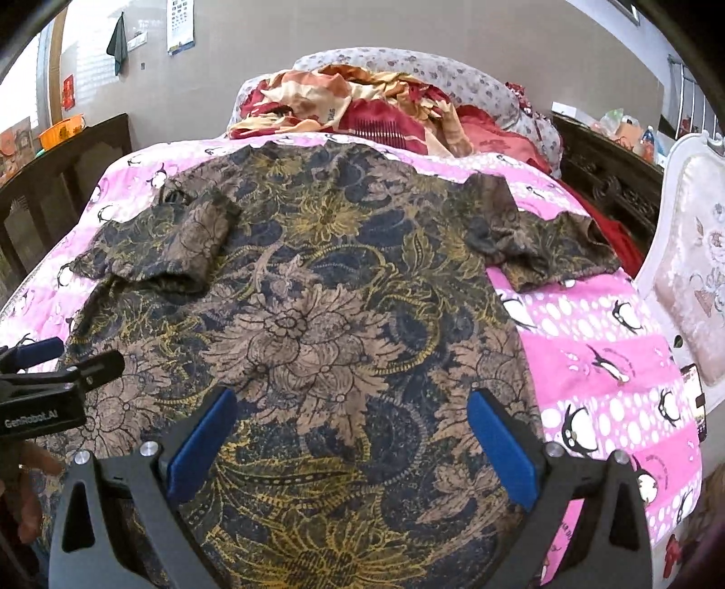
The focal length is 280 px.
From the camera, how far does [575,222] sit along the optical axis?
0.284m

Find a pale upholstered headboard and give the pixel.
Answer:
[688,272]

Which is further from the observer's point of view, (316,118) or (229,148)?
(316,118)

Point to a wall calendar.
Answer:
[180, 22]

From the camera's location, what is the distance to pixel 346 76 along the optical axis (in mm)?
680

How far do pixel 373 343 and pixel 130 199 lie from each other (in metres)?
0.462

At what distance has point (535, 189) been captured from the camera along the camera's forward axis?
393 mm

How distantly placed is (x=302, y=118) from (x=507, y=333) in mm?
735

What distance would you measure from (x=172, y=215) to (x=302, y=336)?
0.853 feet

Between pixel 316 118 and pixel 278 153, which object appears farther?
pixel 316 118

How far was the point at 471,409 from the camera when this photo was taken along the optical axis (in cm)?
9.8

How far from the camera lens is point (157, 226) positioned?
28.4 centimetres

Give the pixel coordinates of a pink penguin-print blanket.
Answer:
(603, 345)

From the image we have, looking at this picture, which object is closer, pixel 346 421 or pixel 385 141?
pixel 346 421

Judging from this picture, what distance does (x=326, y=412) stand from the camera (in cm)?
16.4

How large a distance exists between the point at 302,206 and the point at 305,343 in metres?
0.189

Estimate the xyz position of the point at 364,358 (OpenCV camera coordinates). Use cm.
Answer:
(1.1, 3.5, 19.9)

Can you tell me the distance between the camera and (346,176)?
1.121 feet

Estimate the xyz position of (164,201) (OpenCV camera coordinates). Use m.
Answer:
(-0.264, -0.154, 0.310)

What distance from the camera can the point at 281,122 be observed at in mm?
518
